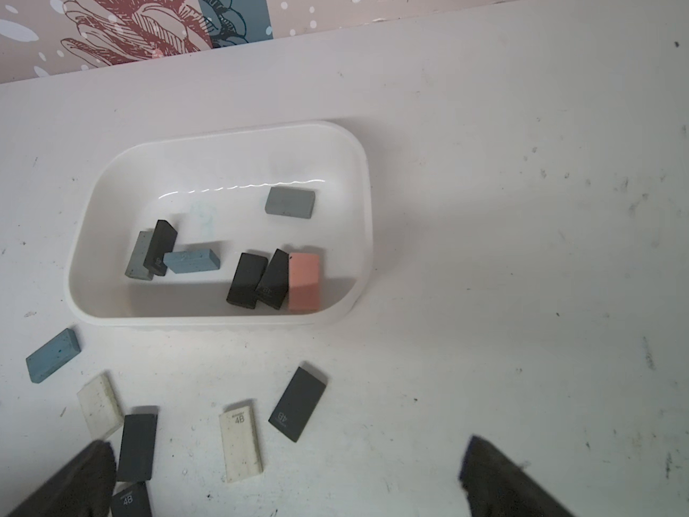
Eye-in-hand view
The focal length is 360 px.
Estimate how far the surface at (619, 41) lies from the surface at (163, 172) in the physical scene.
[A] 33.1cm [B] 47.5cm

B

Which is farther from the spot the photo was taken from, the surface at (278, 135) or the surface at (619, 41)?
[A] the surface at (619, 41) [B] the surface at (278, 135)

A

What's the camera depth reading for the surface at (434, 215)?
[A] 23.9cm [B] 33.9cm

B

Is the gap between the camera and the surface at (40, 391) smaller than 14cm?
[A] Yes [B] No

B

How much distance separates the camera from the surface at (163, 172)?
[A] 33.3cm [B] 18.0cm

A

